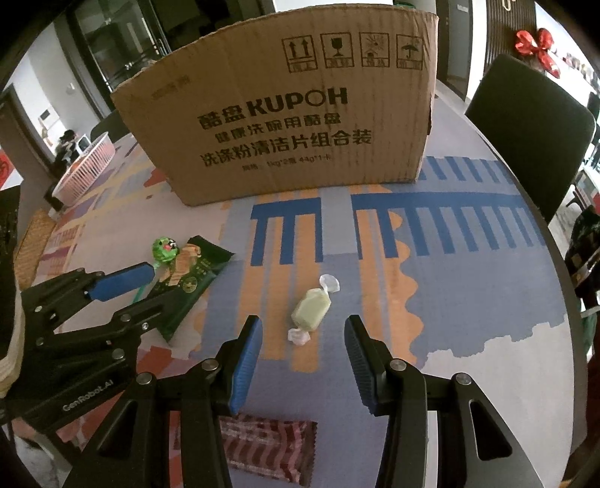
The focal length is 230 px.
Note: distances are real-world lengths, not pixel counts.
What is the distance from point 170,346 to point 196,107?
175 mm

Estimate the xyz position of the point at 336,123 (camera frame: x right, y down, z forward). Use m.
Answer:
(0.022, -0.091, 0.136)

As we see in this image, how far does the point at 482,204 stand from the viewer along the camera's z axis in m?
0.159

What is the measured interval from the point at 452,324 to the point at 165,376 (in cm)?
20.7

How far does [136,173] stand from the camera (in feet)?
1.034

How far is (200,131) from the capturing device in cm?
13.8

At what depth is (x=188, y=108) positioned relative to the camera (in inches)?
4.69

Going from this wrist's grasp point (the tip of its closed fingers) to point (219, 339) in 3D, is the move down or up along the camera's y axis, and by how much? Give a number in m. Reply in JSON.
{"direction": "down", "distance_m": 0.020}

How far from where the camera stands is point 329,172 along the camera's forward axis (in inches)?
6.98

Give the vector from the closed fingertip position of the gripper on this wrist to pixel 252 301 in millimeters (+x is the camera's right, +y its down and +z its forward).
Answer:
(-37, -7, 27)

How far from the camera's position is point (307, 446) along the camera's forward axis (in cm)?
9.9

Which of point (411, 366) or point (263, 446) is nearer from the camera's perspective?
point (411, 366)

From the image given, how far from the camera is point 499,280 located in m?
0.126

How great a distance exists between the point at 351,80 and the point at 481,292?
0.533 feet

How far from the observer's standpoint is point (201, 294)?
162mm

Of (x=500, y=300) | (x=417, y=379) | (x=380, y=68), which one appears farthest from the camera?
(x=500, y=300)

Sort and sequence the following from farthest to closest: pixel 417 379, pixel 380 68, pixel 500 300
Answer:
pixel 500 300, pixel 380 68, pixel 417 379

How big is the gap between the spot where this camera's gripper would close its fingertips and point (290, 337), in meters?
0.015

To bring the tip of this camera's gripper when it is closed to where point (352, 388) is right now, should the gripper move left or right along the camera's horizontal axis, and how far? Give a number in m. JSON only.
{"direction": "right", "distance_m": 0.027}

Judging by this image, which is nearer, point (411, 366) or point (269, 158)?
point (411, 366)

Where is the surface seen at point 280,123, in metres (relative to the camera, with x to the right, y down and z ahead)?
(-0.015, -0.091, 0.137)

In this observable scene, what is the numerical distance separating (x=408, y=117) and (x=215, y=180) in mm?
163

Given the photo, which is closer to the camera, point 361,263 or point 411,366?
point 411,366

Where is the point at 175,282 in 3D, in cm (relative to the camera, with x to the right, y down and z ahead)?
(-10.1, 1.9, 16.3)

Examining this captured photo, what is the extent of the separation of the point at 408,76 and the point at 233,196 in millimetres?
177

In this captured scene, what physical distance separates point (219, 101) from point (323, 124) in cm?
7.2

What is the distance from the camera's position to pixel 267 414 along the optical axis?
116 millimetres
